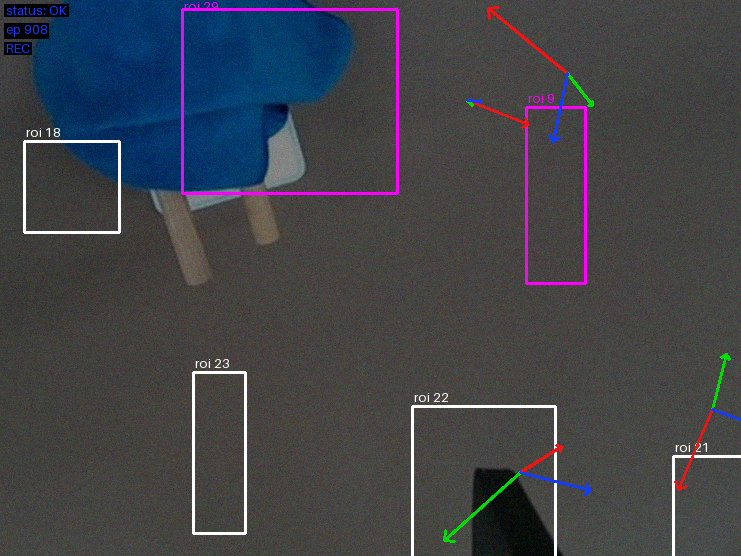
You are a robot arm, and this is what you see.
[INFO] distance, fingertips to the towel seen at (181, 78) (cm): 25.9
